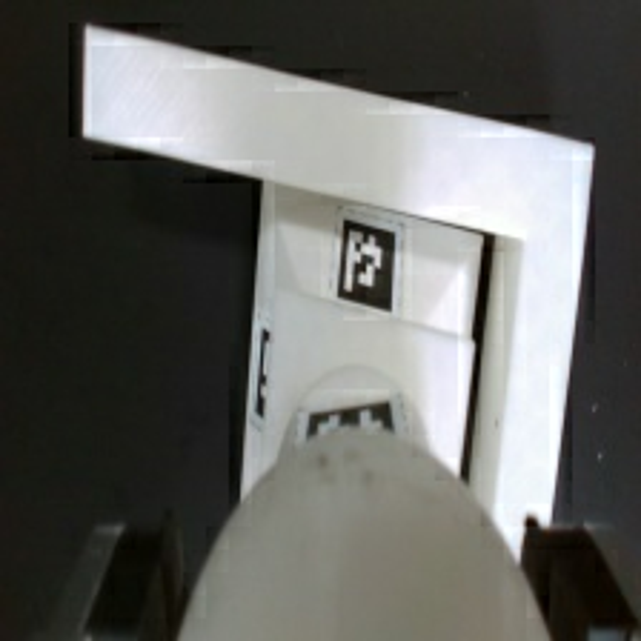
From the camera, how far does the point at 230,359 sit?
0.190 m

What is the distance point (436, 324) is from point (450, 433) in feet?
0.077

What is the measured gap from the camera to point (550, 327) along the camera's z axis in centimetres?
15.1

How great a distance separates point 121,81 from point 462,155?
0.113 metres

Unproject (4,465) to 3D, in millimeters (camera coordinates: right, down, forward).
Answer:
(-142, 37, 200)

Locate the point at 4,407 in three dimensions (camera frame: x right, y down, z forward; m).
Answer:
(-0.140, 0.023, 0.198)

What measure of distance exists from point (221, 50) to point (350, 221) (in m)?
0.064

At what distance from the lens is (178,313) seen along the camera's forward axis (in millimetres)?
189

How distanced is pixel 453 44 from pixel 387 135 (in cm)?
4.6

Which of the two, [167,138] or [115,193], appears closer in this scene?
[167,138]

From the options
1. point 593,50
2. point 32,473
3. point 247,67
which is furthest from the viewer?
point 32,473

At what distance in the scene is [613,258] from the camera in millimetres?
177

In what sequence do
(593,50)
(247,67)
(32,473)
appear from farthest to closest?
(32,473), (593,50), (247,67)

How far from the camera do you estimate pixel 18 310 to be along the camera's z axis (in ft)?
0.632

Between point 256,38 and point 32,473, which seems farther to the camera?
point 32,473

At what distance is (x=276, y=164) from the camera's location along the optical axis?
0.150 meters

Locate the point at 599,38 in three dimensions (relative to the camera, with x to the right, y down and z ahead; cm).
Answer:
(10.3, -5.8, 17.0)

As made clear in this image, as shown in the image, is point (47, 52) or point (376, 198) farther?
point (47, 52)

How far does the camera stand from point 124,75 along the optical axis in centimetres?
15.0

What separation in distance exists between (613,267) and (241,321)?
0.149 meters

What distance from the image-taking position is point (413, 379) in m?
0.153

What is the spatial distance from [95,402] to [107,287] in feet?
0.095

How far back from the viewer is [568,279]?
0.149m
